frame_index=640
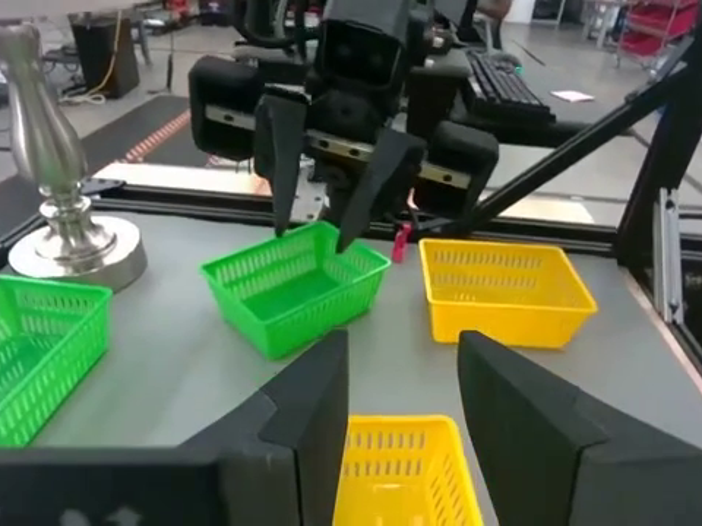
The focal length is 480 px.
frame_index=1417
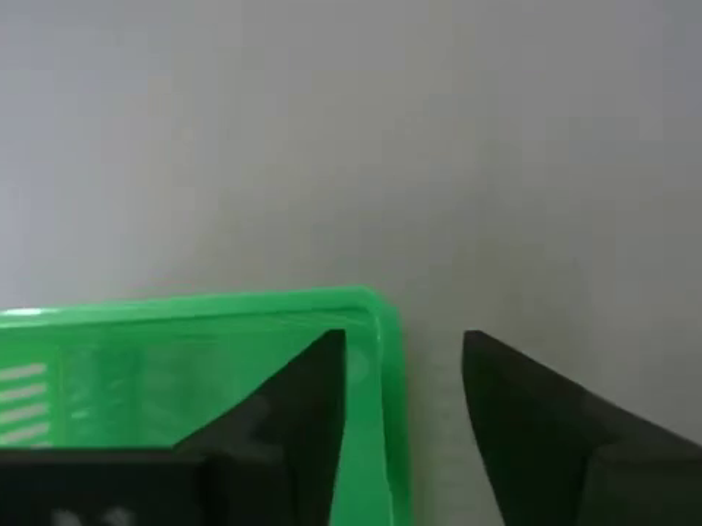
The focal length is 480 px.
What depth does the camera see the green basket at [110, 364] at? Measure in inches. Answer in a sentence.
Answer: Its depth is about 6.6 inches.
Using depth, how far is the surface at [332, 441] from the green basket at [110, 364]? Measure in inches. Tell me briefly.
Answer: Looks like 4.6 inches.
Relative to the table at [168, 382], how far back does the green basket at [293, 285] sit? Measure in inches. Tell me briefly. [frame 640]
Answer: Around 4.4 inches deeper.
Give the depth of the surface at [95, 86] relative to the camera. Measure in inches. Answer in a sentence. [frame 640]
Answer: I'd estimate 171.6 inches.
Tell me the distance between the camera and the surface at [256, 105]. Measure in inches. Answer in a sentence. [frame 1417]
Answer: I'd say 6.8 inches.
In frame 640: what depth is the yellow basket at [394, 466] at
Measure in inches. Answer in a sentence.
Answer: It's roughly 12.3 inches from the lens.
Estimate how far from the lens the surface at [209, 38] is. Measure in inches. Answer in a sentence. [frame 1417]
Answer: It's roughly 7.0 inches from the lens.
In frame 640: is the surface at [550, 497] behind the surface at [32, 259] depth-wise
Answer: nope
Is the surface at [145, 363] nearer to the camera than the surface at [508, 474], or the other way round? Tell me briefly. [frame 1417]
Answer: Should be the surface at [508, 474].
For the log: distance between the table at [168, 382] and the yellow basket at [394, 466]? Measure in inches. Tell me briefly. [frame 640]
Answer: 8.2 inches
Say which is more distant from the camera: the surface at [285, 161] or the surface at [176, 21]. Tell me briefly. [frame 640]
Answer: Looks like the surface at [176, 21].
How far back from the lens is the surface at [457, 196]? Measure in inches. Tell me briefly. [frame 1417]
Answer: Maybe 6.1 inches.
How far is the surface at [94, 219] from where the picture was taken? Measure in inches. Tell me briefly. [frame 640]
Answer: Estimated at 22.2 inches.
